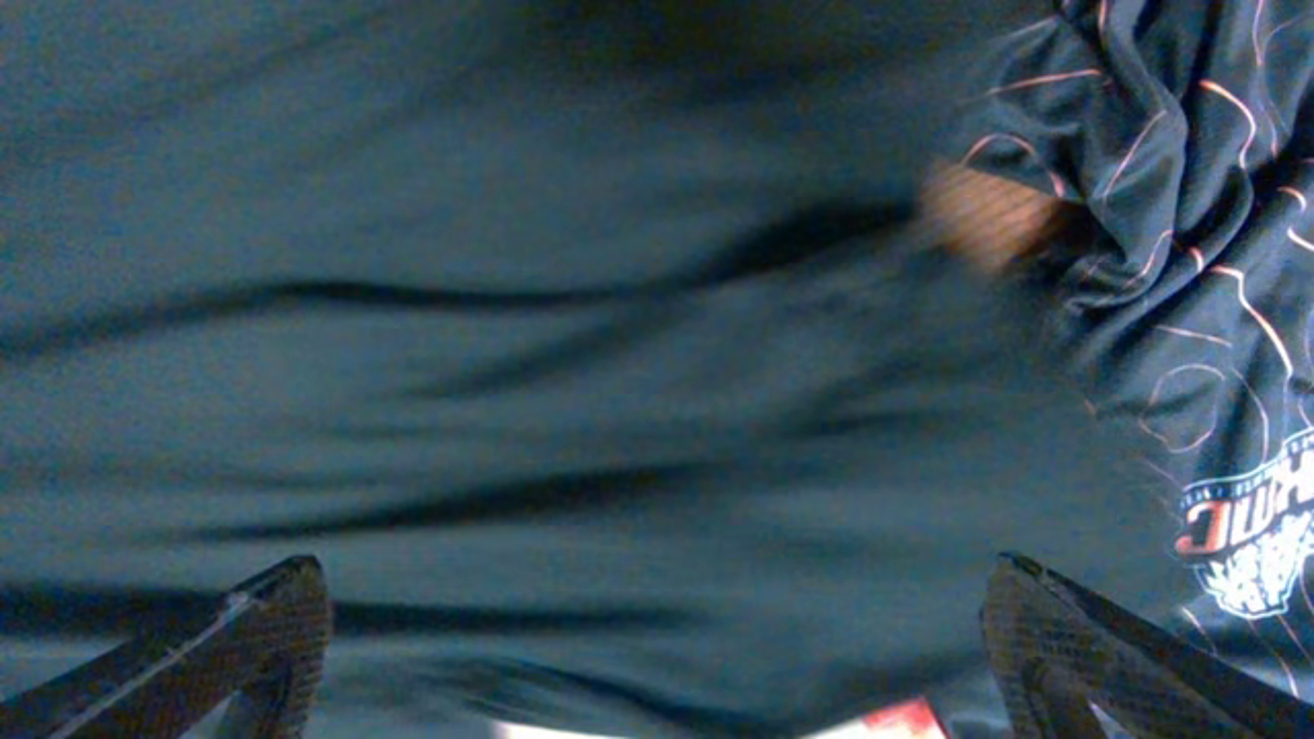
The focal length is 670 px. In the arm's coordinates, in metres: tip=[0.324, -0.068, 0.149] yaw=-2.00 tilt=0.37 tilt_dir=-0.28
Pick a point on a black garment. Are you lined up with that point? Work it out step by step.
Black garment: at (489, 321)
Where the gripper would land: (676, 430)
Gap right in the picture ~ -0.073 m
Gap up in the picture ~ 0.041 m
Picture right, in the arm's axes = (cos(yaw), sin(yaw)) = (cos(-2.00), sin(-2.00)) = (-0.416, -0.909)
Picture up, in the arm's axes = (-sin(yaw), cos(yaw)) = (0.909, -0.416)
Move = gap right * picture right + gap up * picture up = -0.073 * (-0.416, -0.909) + 0.041 * (0.909, -0.416) = (0.068, 0.049) m
New position = tip + move = (0.324, -0.068) + (0.068, 0.049) = (0.392, -0.019) m
Length of the move = sqrt(0.068**2 + 0.049**2) = 0.084 m
Lined up (within 0.02 m)? 0.084 >= 0.02, so no
